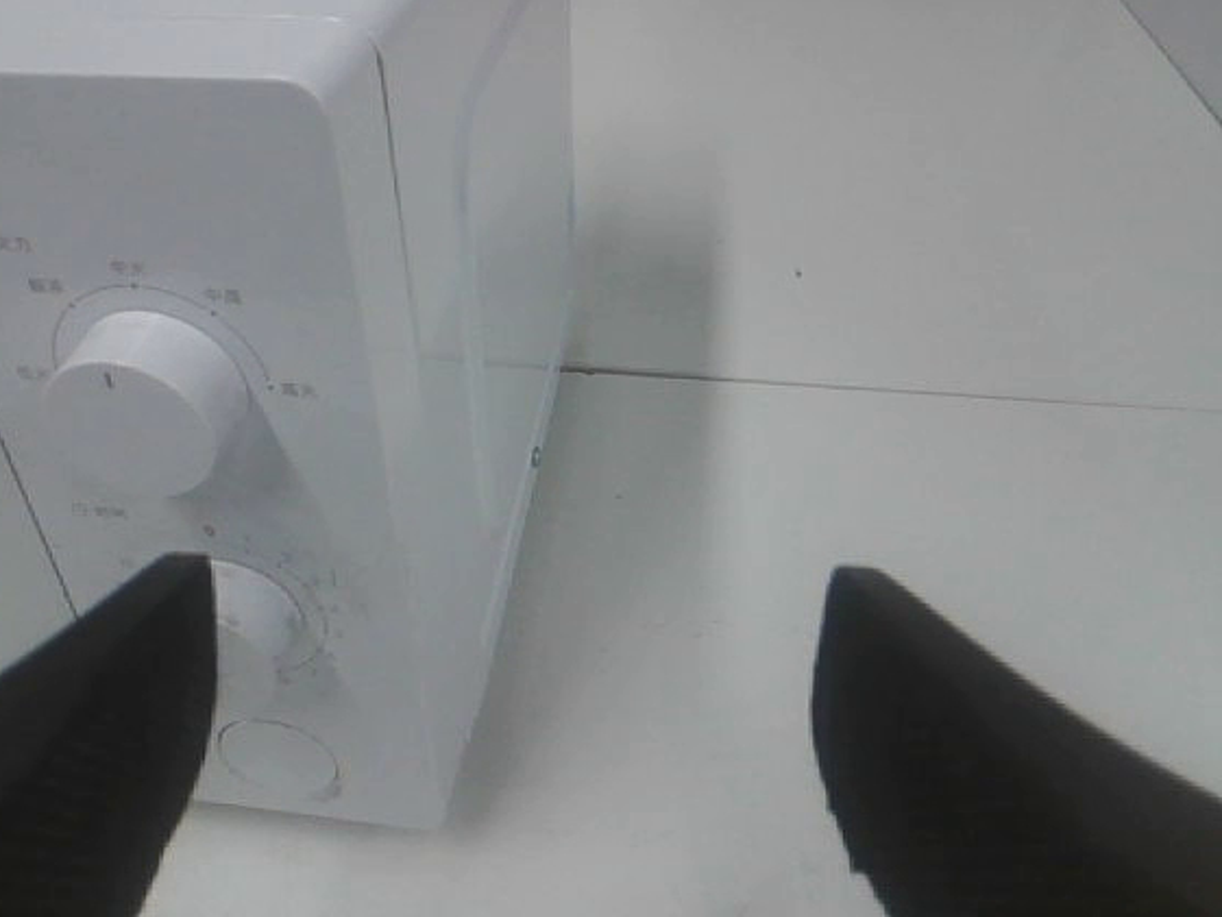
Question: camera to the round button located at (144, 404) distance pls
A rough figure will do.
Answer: Around 0.22 m.

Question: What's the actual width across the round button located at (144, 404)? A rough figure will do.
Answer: My estimate is 0.03 m.

